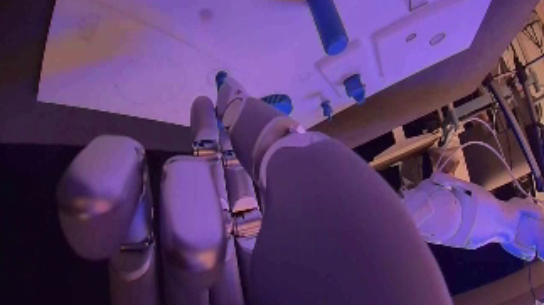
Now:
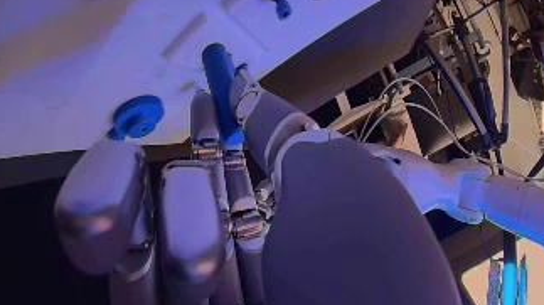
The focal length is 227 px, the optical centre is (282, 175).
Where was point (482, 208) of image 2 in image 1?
[535, 245]
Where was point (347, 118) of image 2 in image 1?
[401, 148]
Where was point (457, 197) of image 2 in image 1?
[513, 233]
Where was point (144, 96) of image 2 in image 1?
[281, 97]
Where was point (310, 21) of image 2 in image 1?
[420, 60]
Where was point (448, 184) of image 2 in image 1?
[508, 220]
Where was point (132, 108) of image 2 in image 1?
[271, 105]
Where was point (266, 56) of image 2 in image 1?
[378, 82]
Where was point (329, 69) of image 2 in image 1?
[411, 100]
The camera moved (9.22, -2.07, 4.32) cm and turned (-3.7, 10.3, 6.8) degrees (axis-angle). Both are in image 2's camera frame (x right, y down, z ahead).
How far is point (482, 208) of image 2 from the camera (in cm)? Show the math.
In image 1: (535, 245)
Lens distortion: too large to triangulate
Estimated depth ≈ 36.3 cm
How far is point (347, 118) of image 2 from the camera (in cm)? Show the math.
In image 1: (401, 148)
Lens distortion: too large to triangulate
Estimated depth ≈ 160.1 cm
